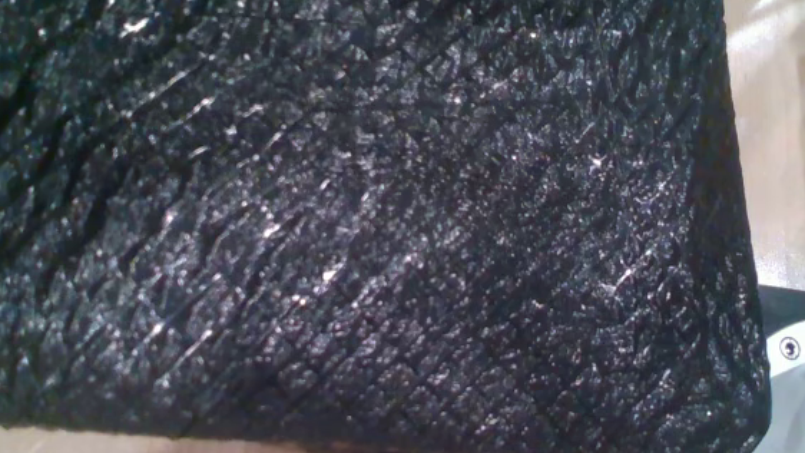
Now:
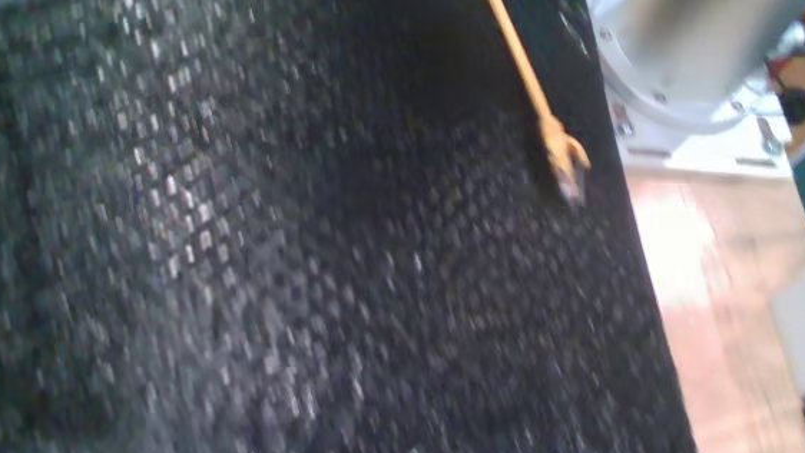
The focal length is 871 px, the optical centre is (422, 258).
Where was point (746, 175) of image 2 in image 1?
out of view
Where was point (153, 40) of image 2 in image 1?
out of view
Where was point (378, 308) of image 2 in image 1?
out of view
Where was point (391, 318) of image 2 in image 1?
out of view
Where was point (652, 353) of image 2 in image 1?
out of view
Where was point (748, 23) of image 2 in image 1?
out of view
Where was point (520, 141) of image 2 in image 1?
out of view
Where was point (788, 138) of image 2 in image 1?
out of view
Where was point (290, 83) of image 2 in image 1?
out of view
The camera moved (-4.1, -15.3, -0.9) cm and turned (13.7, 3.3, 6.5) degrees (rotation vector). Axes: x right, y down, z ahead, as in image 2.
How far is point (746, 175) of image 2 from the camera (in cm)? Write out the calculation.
Same point in image 1: out of view, so can't triangulate
Estimated depth ~ 54.4 cm
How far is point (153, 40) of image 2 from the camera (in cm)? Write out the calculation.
Same point in image 1: out of view, so can't triangulate
Estimated depth ~ 38.4 cm
